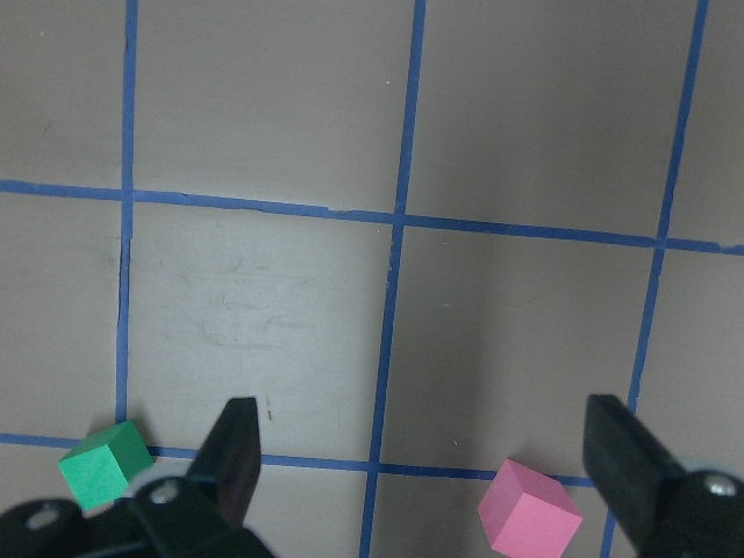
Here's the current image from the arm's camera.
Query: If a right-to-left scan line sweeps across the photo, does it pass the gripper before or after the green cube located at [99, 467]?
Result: before
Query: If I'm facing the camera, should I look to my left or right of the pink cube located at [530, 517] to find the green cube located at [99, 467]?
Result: right
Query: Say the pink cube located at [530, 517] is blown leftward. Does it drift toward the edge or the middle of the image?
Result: the middle
